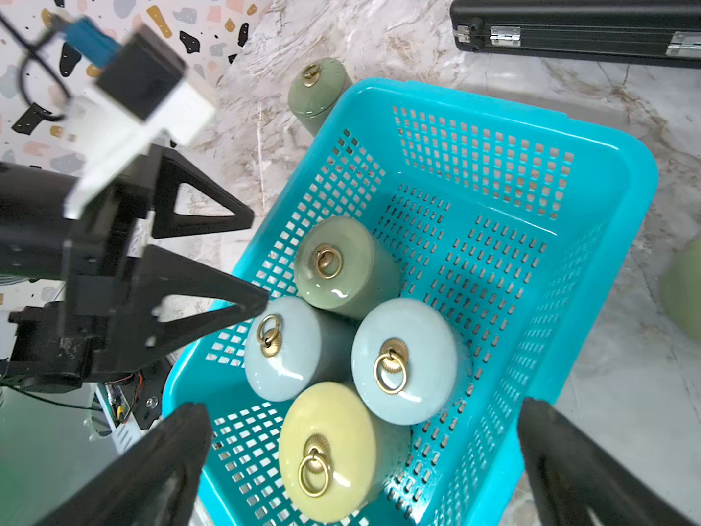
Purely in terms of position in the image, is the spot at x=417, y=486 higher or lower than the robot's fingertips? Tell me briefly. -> In the image, the spot at x=417, y=486 appears lower than the robot's fingertips.
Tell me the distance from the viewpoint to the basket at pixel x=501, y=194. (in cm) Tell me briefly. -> Estimated at 31.4 centimeters.
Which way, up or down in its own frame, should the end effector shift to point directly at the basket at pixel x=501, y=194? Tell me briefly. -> Shift down.
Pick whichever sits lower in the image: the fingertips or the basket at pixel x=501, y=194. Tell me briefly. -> In the image, the fingertips appear lower than the basket at pixel x=501, y=194.
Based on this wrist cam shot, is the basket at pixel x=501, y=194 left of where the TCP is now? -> Nope.
